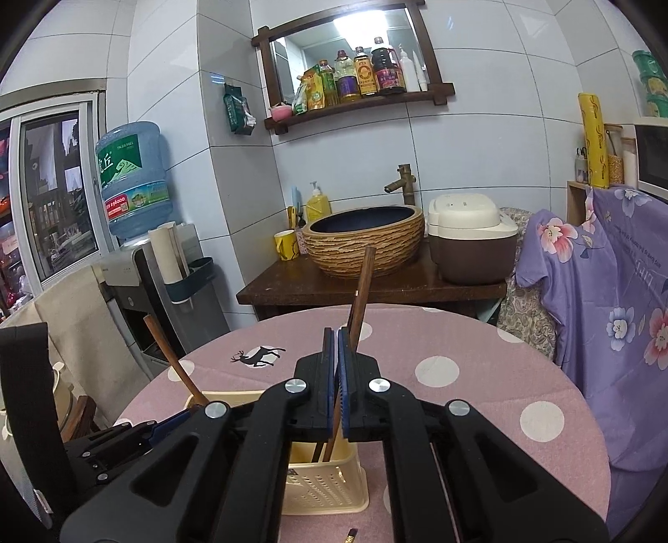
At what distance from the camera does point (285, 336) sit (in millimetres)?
529

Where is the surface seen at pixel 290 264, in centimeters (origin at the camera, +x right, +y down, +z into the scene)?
(-16.7, -2.1, 96.9)

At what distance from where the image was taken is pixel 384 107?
2.770 ft

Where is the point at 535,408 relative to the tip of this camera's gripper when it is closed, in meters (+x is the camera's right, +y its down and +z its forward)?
(0.269, 0.150, 0.099)

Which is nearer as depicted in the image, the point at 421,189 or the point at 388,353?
the point at 388,353

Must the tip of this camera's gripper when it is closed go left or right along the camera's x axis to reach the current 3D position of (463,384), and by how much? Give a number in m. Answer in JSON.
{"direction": "right", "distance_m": 0.188}

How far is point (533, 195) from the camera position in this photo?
0.793 metres

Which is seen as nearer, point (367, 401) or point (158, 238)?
point (367, 401)

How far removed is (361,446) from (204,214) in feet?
2.684

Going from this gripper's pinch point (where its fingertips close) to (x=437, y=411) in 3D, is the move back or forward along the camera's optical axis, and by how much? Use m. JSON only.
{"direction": "back", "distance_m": 0.058}

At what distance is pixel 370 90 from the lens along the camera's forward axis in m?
0.759

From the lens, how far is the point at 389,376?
372 mm

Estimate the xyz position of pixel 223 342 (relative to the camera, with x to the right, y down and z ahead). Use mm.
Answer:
(-258, 167, 539)

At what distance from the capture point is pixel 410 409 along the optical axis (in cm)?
6.7

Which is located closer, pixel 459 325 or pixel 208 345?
pixel 459 325

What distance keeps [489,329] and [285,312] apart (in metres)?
0.593

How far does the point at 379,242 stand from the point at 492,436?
60.5 cm

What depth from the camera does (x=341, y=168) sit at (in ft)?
3.270

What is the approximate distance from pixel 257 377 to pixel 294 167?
0.897 meters

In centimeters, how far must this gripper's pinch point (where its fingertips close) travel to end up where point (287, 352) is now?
38.0

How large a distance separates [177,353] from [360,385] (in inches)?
33.93

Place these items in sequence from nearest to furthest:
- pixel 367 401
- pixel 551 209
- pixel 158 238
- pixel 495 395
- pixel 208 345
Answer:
pixel 367 401
pixel 495 395
pixel 208 345
pixel 158 238
pixel 551 209

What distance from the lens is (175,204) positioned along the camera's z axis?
80.9 centimetres

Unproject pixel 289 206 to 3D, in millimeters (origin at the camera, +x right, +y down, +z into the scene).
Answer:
(-201, -288, 1122)

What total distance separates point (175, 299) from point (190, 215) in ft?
1.046

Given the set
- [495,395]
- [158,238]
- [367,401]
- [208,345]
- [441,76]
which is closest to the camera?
[367,401]

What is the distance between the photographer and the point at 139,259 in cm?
59.5
